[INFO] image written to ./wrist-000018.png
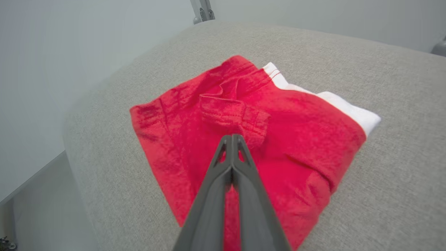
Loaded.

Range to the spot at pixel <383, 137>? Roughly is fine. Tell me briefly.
About 16 centimetres.
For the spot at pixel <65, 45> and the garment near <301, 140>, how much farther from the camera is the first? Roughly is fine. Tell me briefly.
I'd say 46 centimetres.
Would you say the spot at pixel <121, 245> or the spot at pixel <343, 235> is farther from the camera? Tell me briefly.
The spot at pixel <121, 245> is farther.
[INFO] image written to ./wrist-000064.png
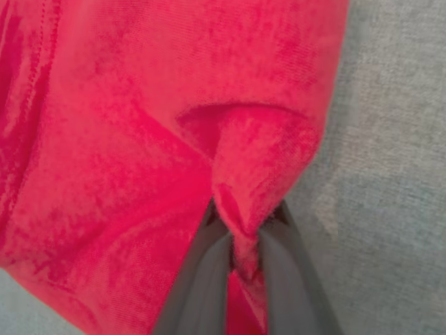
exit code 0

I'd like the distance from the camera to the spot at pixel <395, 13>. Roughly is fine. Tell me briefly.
I'd estimate 12 centimetres.
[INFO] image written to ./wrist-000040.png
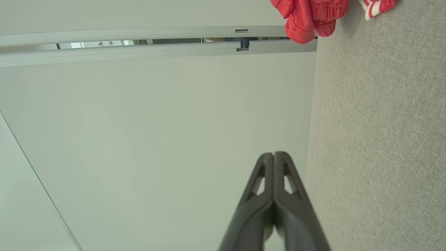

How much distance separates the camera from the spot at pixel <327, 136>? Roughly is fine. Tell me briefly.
The depth is 36 centimetres.
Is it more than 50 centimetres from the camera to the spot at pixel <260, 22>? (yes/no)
yes
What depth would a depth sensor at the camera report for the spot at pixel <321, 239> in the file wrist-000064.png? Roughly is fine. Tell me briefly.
It's 13 centimetres away.
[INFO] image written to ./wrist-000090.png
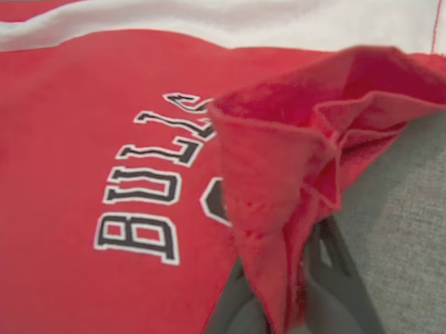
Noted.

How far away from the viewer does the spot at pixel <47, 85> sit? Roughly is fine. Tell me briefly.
It's roughly 18 centimetres from the lens.
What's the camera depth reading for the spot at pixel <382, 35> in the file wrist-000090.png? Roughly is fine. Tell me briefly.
14 centimetres.
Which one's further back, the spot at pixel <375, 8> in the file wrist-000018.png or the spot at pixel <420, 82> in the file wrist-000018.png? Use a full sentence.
The spot at pixel <375, 8> in the file wrist-000018.png is further.
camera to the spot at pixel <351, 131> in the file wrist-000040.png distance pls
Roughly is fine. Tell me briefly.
Approximately 28 centimetres.
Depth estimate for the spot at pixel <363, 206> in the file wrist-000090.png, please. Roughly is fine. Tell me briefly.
13 centimetres, roughly.
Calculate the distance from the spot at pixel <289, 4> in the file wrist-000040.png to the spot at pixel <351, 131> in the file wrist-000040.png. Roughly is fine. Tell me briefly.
15 centimetres or so.
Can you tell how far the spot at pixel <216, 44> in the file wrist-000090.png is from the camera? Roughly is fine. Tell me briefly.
Estimated at 17 centimetres.
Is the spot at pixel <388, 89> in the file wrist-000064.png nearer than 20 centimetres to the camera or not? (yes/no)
yes
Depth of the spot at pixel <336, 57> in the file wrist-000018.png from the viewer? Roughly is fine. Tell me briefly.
26 centimetres.
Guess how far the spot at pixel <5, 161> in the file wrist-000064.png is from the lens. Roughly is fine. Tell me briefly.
16 centimetres.
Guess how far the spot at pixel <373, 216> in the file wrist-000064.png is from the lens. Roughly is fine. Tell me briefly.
About 12 centimetres.
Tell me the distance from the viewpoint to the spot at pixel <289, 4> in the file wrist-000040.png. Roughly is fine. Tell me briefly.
Around 26 centimetres.
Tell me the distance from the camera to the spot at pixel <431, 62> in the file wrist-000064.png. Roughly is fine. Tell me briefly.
11 centimetres, roughly.
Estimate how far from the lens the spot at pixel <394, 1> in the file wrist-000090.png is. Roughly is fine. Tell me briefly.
Close to 15 centimetres.
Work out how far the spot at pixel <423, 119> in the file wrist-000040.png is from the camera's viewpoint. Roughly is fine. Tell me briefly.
Maybe 17 centimetres.
